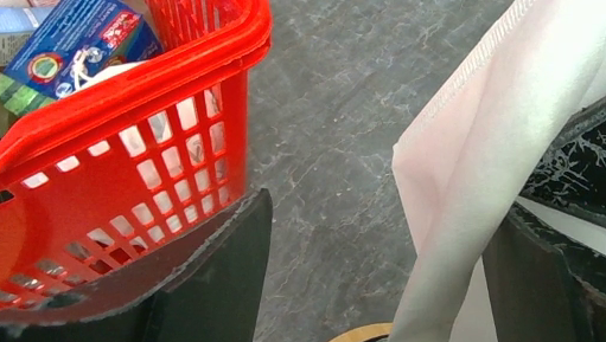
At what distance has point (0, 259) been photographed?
1.009 feet

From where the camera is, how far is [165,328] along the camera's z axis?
0.260 feet

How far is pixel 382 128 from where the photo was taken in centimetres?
49.3

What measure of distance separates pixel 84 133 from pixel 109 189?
8.5 cm

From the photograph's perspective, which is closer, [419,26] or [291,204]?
[291,204]

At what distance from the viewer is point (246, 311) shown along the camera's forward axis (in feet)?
0.41

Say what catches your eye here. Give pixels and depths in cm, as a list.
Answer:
- white coffee filter [488, 149]: 10.8 cm

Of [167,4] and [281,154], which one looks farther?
[281,154]

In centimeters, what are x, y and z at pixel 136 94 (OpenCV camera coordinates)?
(-7.0, -3.4, 23.1)

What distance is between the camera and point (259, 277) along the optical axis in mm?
138

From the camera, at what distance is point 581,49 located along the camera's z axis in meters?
0.10

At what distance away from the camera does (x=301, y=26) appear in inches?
21.63

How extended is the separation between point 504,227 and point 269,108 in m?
0.41

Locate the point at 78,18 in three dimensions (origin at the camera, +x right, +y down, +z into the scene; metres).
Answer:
(-0.168, -0.117, 0.411)

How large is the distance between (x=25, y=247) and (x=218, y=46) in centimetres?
16.9

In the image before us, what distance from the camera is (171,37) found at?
417mm

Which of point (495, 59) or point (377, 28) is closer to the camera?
point (495, 59)

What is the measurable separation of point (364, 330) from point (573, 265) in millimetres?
203
